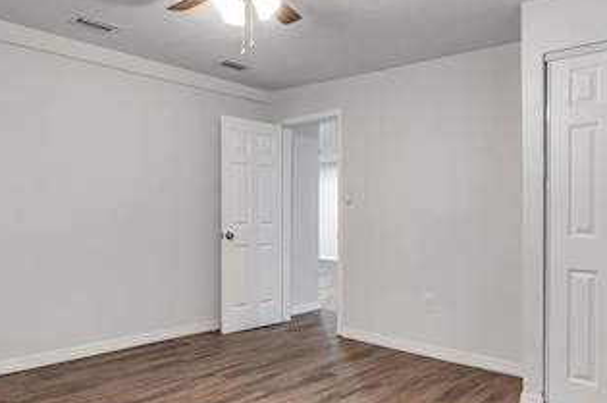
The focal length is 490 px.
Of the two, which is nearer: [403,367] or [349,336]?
[403,367]

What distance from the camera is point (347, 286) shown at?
482cm

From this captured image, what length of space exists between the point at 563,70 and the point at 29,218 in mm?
3882

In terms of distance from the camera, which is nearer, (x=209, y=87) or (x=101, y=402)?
(x=101, y=402)

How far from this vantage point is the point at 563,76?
3.07 metres

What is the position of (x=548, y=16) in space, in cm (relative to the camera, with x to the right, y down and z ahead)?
(151, -114, 313)

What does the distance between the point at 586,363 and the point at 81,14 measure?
13.1ft

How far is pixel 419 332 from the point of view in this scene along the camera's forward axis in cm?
429

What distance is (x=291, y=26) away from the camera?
11.7ft

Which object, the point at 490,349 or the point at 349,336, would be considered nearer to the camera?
the point at 490,349

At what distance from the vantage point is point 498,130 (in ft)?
12.9

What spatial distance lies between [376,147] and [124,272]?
8.50 feet

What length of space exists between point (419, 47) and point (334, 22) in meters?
0.88

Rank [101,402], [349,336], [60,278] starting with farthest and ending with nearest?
[349,336] → [60,278] → [101,402]

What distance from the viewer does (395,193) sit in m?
4.51

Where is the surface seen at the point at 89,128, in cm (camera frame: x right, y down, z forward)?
(-182, -61, 409)

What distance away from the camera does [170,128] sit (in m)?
4.66

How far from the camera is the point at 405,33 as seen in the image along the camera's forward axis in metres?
3.73

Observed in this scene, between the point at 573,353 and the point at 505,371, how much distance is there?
34.5 inches

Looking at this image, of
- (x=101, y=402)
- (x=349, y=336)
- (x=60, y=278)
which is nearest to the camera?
(x=101, y=402)

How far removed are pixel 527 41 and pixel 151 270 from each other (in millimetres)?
3523

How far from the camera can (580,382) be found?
116 inches

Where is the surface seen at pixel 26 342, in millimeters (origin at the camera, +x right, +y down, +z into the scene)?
(-2141, 1086, 3641)
